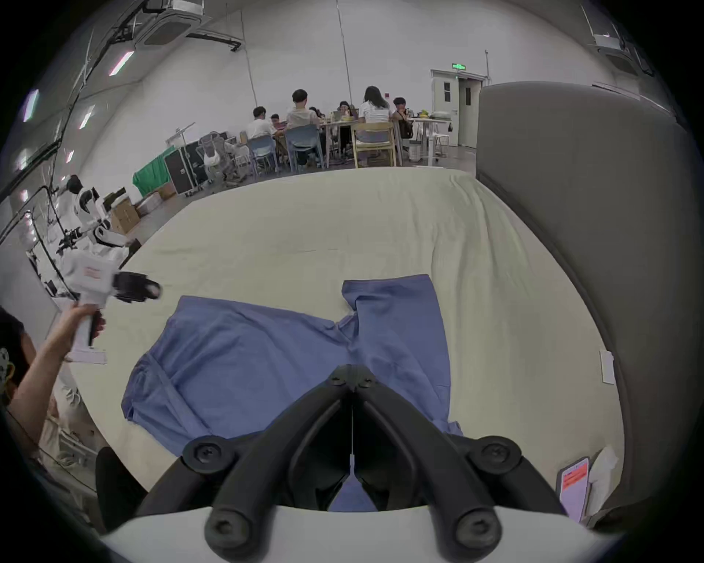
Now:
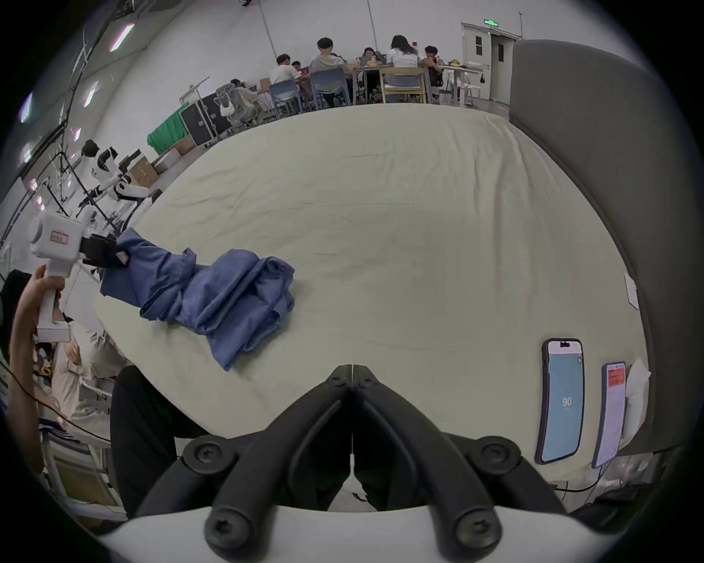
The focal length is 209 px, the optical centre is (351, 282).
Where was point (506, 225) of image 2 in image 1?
[461, 341]
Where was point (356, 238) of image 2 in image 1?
[294, 373]
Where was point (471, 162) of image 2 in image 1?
[430, 251]
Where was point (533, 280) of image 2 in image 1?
[483, 408]
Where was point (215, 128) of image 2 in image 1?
[196, 178]
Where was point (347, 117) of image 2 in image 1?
[309, 189]
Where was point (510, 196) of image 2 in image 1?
[471, 294]
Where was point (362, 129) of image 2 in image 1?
[320, 209]
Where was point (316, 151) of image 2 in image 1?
[271, 240]
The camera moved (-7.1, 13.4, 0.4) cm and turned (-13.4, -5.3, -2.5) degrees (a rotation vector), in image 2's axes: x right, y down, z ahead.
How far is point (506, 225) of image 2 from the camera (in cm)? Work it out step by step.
Match in image 1: (461, 341)
Lens distortion: too large to triangulate
Depth by eye ≈ 29.6 cm
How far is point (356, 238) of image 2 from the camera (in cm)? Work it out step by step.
Match in image 1: (294, 373)
Lens distortion: too large to triangulate
Depth by eye ≈ 32.8 cm
